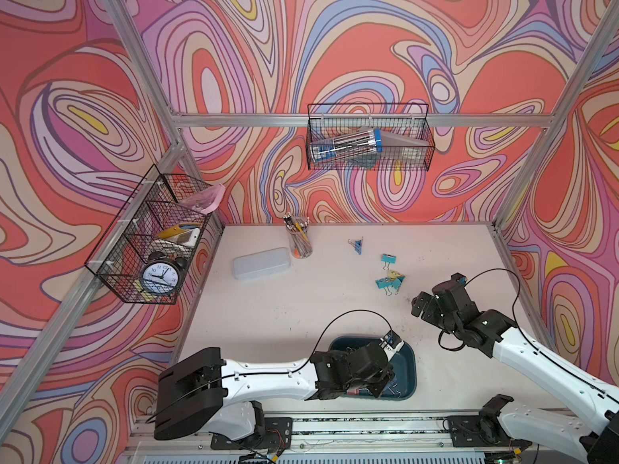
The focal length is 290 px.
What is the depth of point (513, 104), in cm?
90.0
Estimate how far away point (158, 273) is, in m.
0.69
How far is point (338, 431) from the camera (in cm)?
76.0
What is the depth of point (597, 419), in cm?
41.6
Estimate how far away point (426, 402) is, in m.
0.81
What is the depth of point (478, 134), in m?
0.98
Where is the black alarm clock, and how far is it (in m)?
(161, 276), 0.690 m
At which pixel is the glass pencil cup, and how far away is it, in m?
(300, 239), 1.054 m
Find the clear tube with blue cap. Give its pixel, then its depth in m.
(367, 142), 0.794 m
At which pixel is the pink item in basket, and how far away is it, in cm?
(205, 201), 78.5 cm
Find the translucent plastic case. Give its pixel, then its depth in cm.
(261, 263), 108.6 cm
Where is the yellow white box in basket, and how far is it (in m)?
(187, 233), 0.759 m
